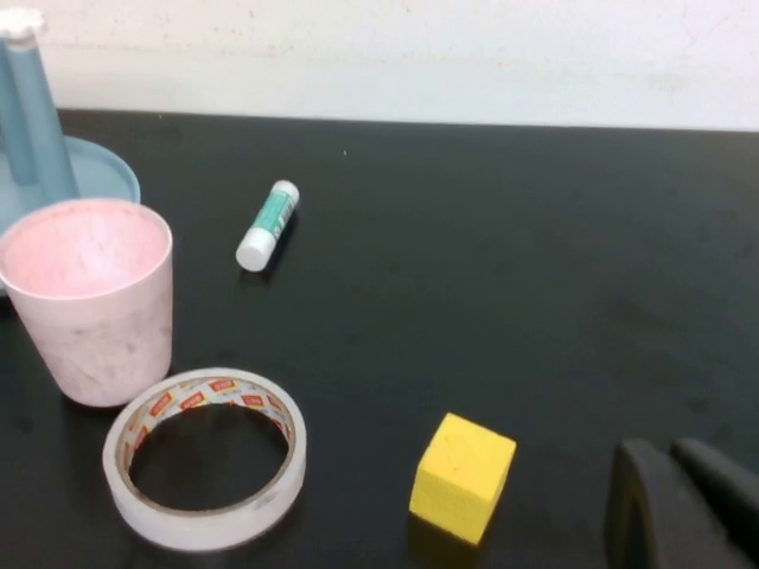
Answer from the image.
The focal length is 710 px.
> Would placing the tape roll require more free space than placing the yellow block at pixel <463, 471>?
yes
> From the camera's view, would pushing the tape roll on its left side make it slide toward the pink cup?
no
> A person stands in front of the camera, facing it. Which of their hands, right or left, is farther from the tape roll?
left
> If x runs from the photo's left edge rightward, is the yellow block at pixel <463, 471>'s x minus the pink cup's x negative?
no
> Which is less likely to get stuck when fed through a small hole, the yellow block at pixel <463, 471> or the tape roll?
the yellow block
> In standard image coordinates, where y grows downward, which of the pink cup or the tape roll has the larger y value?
the tape roll
